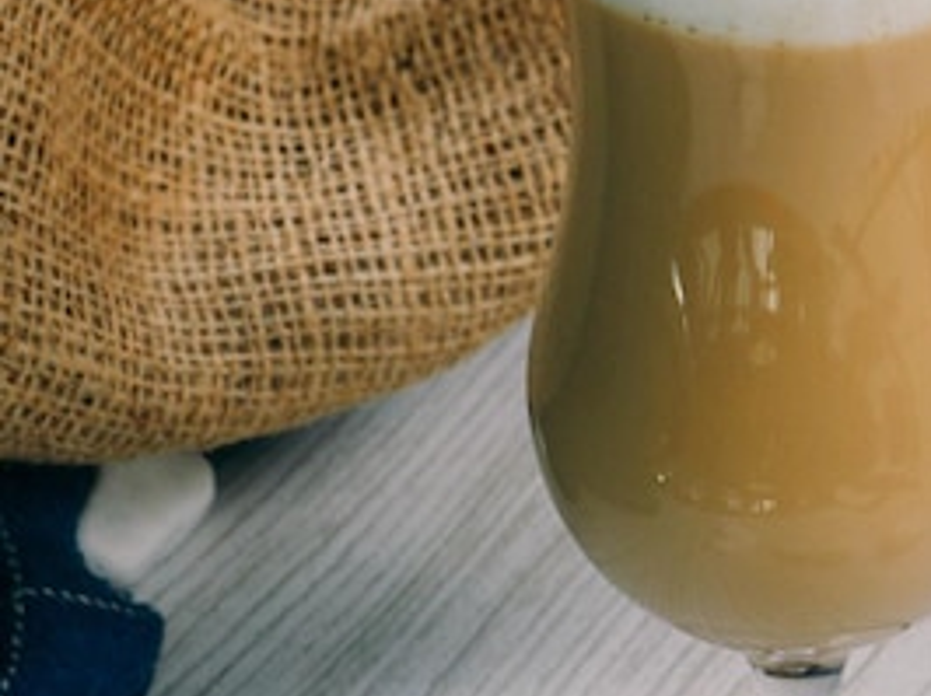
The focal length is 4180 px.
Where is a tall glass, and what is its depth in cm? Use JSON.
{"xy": [792, 288], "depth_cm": 58.3}
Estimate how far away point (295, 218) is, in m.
0.697
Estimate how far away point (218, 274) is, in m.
0.689
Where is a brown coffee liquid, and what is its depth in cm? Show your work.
Location: (796, 323)
Edges: (789, 652), (803, 50)
Span in the image = √((803 - 789)² + (652 - 50)²) = 602 px
Actual span ≈ 8.5 cm
Distance from the camera = focal length · actual span / span in the image = 4180 · 8.5 / 602 = 59.0 cm
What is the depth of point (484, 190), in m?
0.707
